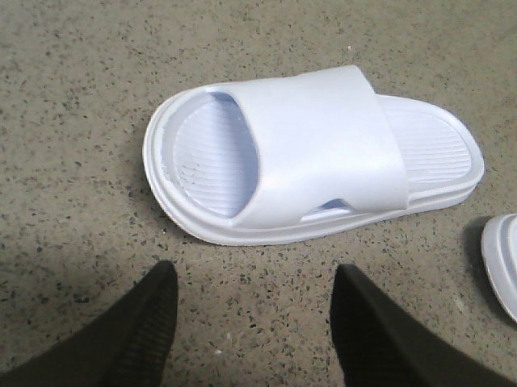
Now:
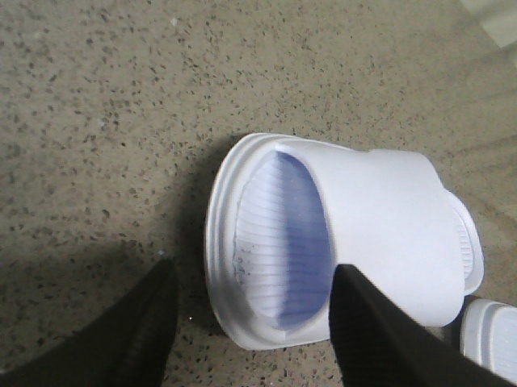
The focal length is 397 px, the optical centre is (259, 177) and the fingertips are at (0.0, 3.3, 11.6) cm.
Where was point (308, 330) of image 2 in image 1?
[247, 213]
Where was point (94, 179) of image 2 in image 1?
[65, 142]
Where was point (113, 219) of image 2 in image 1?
[84, 167]
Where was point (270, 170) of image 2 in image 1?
[210, 111]
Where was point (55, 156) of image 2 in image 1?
[33, 131]
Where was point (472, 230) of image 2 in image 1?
[464, 132]
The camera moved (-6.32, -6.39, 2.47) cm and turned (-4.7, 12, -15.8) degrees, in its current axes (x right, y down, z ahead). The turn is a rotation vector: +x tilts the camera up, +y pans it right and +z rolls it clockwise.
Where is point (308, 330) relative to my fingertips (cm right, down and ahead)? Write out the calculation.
Same point in image 1: (247, 213)
Lens distortion: small
Corrected for the turn = (247, 213) rotated by (4.7, -12, 15.8) degrees = (158, 165)
Disparity in y = 165 − 330 = -165 px
Pixels from centre = 165 − 177 = -12 px
Depth = (focal length × move down − pixels from centre × move ahead) / disparity = (397 × (-6.39) − (-12) × 2.47) / (-165) = (-2536.83 − (-29.64)) / (-165) = -2507.19 / (-165) = 15.2 cm
Right of the camera = (x − centre x) × depth / focal length = (308 − 259) × 15.2 / 397 = 1.9 cm
Down from the camera = (y − centre y) × depth / focal length = (330 − 177) × 15.2 / 397 = 5.9 cm
From the fingertips = (right, down, depth) − fingertips = (1.9, 5.9, 15.2) − (0.0, 3.3, 11.6) = (1.9, 2.6, 3.6) cm
Would the fingertips close on that exact spot? no
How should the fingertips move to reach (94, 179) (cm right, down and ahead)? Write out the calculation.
Same point in image 1: (65, 142)
Lens distortion: small
Corrected for the turn = (65, 142) rotated by (4.7, -12, 15.8) degrees = (-30, 30)
Disparity in y = 30 − 179 = -149 px
Pixels from centre = 30 − 177 = -147 px
Depth = (focal length × move down − pixels from centre × move ahead) / disparity = (397 × (-6.39) − (-147) × 2.47) / (-149) = (-2536.83 − (-363.09)) / (-149) = -2173.74 / (-149) = 14.6 cm
Right of the camera = (x − centre x) × depth / focal length = (94 − 259) × 14.6 / 397 = -6.1 cm
Down from the camera = (y − centre y) × depth / focal length = (179 − 177) × 14.6 / 397 = 0.1 cm
From the fingertips = (right, down, depth) − fingertips = (-6.1, 0.1, 14.6) − (0.0, 3.3, 11.6) = (-6.1, -3.2, 3.0) cm
Would the fingertips close on that exact spot? no
